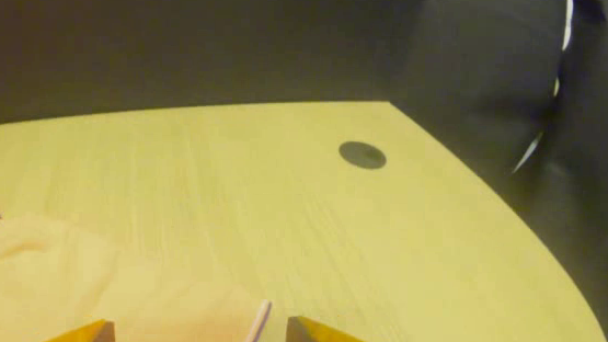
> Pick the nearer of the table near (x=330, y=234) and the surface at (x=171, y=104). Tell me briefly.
Looks like the table near (x=330, y=234).
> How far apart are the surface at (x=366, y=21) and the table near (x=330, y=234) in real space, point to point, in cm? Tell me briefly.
Estimated: 32.3 cm.
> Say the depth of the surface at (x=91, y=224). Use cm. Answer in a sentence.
Its depth is about 22.7 cm.
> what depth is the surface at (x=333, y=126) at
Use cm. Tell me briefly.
Close to 43.2 cm.
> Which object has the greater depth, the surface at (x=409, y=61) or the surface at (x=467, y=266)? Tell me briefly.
the surface at (x=409, y=61)
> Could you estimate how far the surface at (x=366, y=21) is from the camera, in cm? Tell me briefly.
Maybe 42.5 cm.
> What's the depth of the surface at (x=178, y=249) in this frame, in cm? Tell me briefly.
22.9 cm from the camera.
